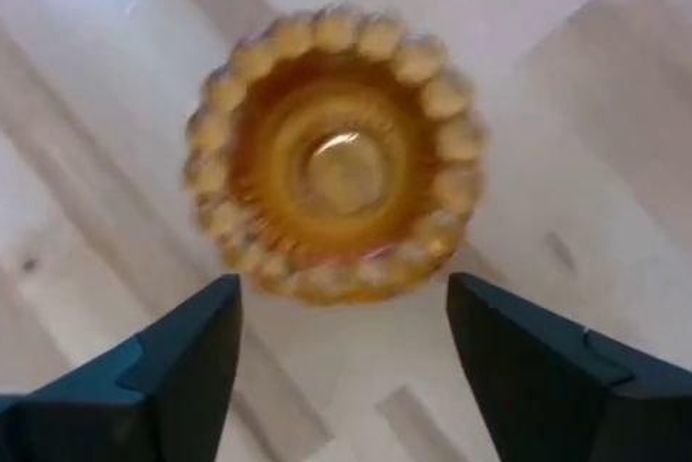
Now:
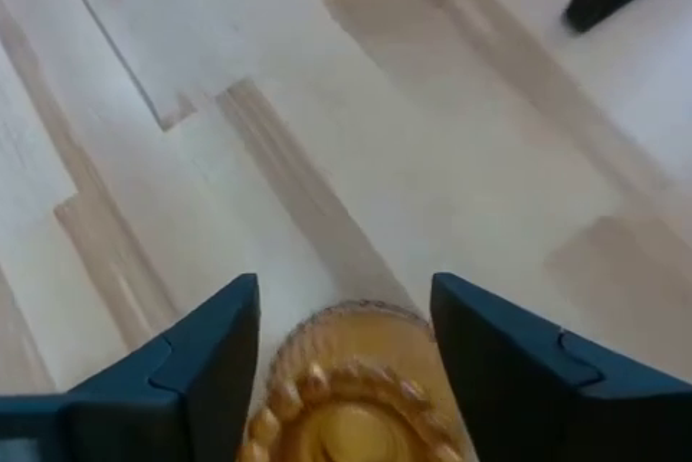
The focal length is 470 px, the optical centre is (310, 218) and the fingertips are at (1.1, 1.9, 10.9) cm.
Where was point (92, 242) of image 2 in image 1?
[7, 102]
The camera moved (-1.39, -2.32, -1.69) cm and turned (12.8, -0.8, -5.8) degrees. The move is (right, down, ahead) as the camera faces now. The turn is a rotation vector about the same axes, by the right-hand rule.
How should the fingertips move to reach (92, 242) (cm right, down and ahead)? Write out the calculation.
In image 1: (7, 102)
Lens distortion: small
Corrected for the turn = (7, 102) rotated by (-12.8, 0.8, 5.8) degrees = (34, 182)
Shift in y = 182 - 242 = -60 px
Pixels from centre = 182 - 218 = -36 px
Depth = (focal length * move down - pixels from centre * move ahead) / shift = (470 * (-2.32) - (-36) * (-1.69)) / (-60) = (-1090.4 - 60.84) / (-60) = -1151.24 / (-60) = 19.2 cm
Right of the camera = (x - centre x) * depth / focal length = (92 - 310) * 19.2 / 470 = -8.9 cm
Down from the camera = (y - centre y) * depth / focal length = (242 - 218) * 19.2 / 470 = 1.0 cm
Offset = (right, down, depth) - fingertips = (-8.9, 1.0, 19.2) - (1.1, 1.9, 10.9) = (-10.0, -0.9, 8.3) cm
Between the fingers? no
